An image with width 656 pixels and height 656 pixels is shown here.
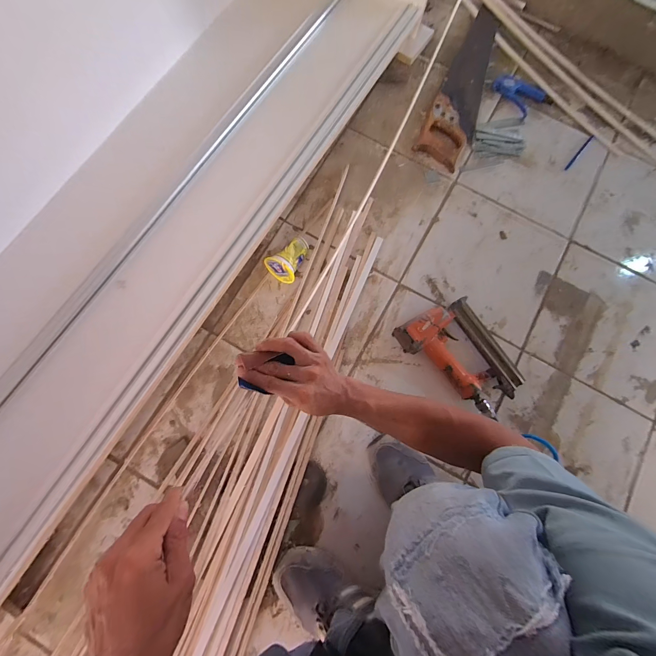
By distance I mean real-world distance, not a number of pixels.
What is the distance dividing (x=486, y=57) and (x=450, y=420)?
953 millimetres

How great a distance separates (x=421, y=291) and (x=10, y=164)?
32.58 inches

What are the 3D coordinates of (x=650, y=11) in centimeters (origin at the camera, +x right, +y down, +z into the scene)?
(82.7, -81.1, 77.9)

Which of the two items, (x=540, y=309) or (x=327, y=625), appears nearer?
(x=327, y=625)

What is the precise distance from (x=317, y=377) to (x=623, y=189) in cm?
92.2

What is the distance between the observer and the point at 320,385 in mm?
387

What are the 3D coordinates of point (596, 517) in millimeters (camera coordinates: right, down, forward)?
(204, 144, 231)

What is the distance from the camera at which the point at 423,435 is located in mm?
420

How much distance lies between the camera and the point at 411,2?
73.7cm

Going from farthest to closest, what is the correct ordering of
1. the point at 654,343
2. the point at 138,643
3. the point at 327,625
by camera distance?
the point at 654,343 → the point at 327,625 → the point at 138,643

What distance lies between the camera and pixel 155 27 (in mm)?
630

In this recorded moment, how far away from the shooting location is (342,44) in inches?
33.67

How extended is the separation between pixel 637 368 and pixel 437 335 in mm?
453

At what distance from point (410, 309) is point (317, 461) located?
37.3cm

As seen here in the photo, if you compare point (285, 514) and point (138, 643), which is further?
point (285, 514)

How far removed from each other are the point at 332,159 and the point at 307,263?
0.282 meters

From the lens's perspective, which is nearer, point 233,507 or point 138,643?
point 138,643

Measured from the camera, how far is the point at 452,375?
2.004ft

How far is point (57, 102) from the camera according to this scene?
22.70 inches

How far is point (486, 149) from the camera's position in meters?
0.767

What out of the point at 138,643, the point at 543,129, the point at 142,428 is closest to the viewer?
the point at 138,643

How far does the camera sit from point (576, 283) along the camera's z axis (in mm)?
694

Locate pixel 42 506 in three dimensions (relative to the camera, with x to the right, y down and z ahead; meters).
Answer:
(-0.463, 0.290, 0.493)
